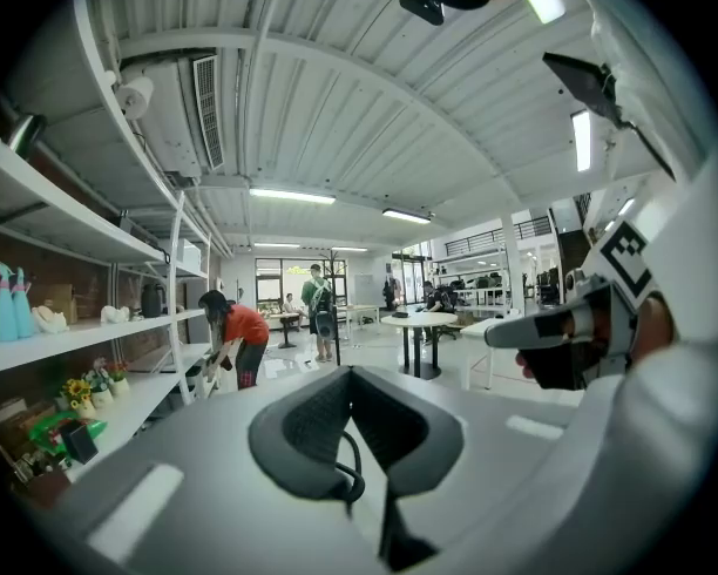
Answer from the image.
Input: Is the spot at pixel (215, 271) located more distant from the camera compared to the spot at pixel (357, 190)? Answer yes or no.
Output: yes
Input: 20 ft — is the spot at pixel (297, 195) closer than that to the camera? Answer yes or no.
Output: yes
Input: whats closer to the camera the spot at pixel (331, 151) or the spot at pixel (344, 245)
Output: the spot at pixel (331, 151)
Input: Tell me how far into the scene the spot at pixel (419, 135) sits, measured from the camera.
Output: 5.4 ft
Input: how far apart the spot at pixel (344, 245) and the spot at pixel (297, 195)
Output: 9.5 ft
